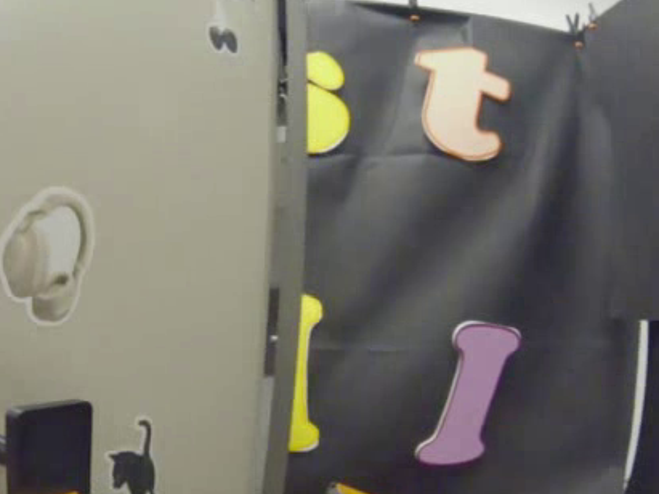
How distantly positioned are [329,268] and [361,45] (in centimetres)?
52.6

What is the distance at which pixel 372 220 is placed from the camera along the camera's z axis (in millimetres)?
904

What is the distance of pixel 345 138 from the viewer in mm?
931

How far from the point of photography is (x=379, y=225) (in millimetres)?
902

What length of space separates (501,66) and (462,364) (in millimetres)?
677

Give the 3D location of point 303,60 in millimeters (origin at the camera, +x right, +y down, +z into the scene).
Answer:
(-12, -168, 381)

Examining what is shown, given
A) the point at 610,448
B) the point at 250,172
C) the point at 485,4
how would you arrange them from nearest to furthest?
the point at 250,172 → the point at 610,448 → the point at 485,4

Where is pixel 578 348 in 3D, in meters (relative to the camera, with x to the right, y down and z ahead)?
(0.481, 0.196, 0.864)

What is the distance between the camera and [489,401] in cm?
85.1

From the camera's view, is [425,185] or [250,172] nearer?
[250,172]

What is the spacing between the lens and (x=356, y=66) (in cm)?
96.8

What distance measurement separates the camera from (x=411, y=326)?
0.87 meters

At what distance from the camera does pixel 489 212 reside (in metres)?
0.91

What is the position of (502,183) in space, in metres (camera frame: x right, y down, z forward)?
(0.334, -0.138, 0.926)

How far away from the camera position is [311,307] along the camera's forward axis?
2.871ft

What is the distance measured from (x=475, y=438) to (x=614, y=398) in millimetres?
306

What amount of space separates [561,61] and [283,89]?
0.89m

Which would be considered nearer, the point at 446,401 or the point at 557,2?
the point at 446,401

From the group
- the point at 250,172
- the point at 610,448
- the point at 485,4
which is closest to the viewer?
the point at 250,172

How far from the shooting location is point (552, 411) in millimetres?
845

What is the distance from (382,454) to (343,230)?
45.4 centimetres

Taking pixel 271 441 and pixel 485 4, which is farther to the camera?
pixel 485 4

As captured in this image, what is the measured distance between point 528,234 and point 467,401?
35.4 cm
